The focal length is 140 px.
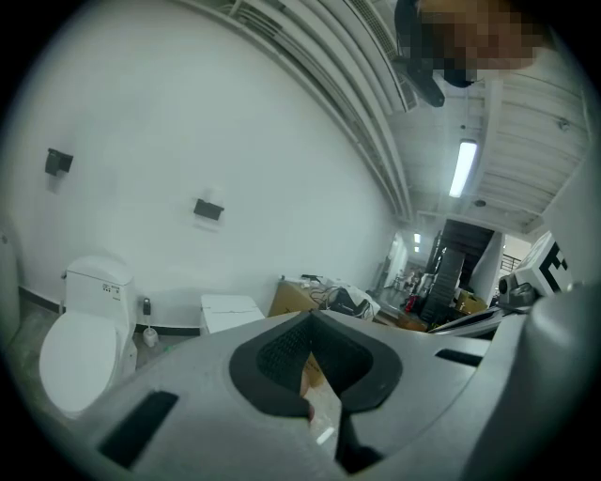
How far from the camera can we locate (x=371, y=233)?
268.2cm

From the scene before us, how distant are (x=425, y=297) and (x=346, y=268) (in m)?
2.327

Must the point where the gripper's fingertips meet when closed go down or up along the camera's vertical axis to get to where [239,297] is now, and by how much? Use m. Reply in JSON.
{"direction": "down", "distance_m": 0.383}

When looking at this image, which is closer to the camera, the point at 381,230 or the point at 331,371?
the point at 331,371

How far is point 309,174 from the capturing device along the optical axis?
51.67 inches

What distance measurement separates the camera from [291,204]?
127.2cm

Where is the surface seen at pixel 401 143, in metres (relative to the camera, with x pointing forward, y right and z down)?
(1.629, 1.420, -1.470)

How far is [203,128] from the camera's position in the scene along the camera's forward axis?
25.16 inches

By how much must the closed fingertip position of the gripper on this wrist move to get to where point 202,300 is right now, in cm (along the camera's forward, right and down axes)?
(66.2, -68.7, 33.0)

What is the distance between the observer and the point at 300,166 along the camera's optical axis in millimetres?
1220

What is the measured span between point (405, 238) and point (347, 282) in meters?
3.204

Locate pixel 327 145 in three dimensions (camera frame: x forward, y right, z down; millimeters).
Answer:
(1361, 230, -1050)

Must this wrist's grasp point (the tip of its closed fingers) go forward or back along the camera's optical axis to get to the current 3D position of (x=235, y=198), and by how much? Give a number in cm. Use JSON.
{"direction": "forward", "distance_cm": 82.1}

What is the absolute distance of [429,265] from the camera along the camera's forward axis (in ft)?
11.194

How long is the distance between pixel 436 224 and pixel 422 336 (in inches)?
177.56

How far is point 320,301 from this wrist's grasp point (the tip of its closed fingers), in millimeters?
1087

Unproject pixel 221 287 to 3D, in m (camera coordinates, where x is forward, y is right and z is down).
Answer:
(1.011, -0.679, 0.371)

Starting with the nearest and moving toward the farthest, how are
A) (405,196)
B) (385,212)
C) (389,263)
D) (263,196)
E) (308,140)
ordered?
(263,196)
(308,140)
(405,196)
(385,212)
(389,263)

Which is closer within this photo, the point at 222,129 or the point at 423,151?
the point at 222,129

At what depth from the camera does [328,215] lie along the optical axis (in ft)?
5.458

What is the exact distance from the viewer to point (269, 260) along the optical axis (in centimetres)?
126.6

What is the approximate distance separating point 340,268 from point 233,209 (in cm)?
176.6

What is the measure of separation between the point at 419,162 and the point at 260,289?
9.629 ft

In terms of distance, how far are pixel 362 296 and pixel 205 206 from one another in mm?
1368

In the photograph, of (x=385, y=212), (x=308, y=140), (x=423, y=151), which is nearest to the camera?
(x=308, y=140)

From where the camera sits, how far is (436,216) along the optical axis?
2587 mm

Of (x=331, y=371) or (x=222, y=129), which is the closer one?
(x=331, y=371)
